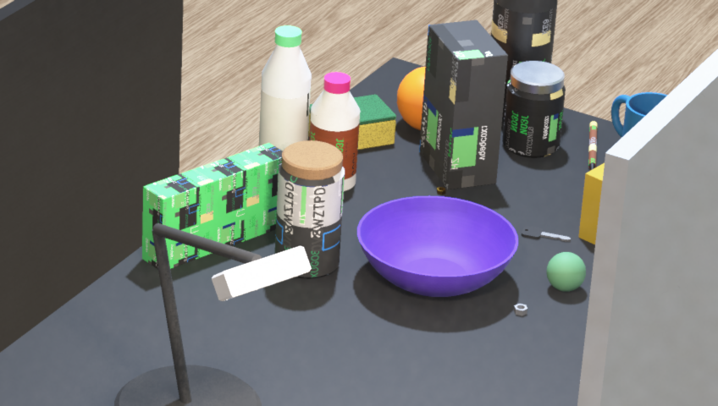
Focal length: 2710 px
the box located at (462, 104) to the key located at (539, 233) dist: 0.17 metres.
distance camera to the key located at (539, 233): 3.05 metres.
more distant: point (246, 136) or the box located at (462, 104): Point (246, 136).
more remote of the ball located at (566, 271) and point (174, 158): Point (174, 158).
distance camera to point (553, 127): 3.20 metres.
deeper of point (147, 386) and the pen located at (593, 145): The pen located at (593, 145).
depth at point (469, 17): 5.28 metres.
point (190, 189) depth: 2.92 metres.
